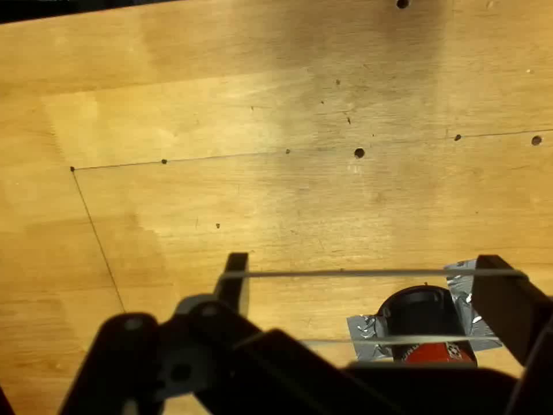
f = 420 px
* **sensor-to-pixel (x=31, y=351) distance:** 588 millimeters.
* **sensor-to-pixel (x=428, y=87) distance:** 371 millimeters.
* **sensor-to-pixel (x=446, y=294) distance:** 457 millimeters.
